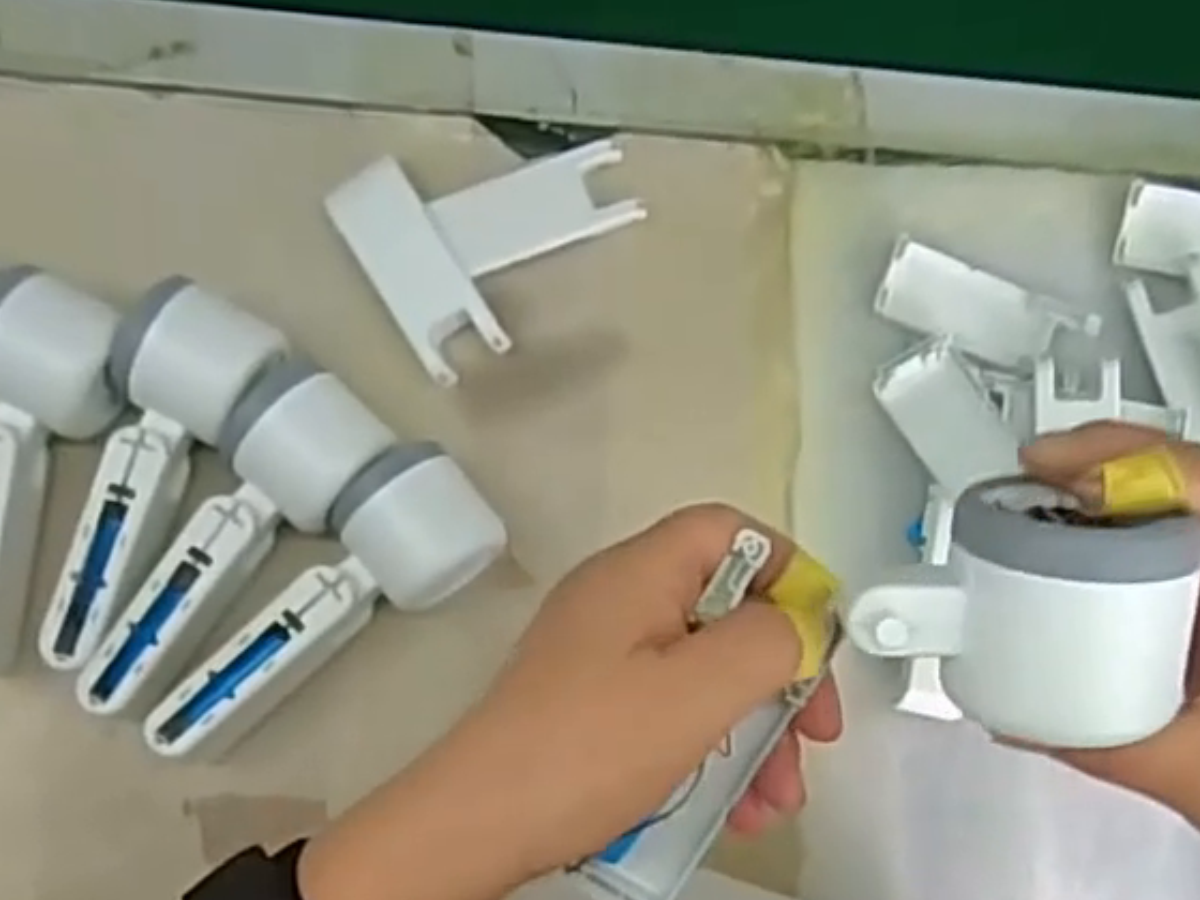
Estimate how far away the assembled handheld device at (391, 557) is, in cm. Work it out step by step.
Endpoints: (144, 736), (483, 493)
Actual size ≈ 17.9 cm
Size in pixels = sqrt((483 - 144)^2 + (736 - 493)^2) = 417 px
Focal length ≈ 1320 px
Distance from the camera = focal length * actual size / size in pixels = 1320 * 17.9 / 417 = 56.7 cm
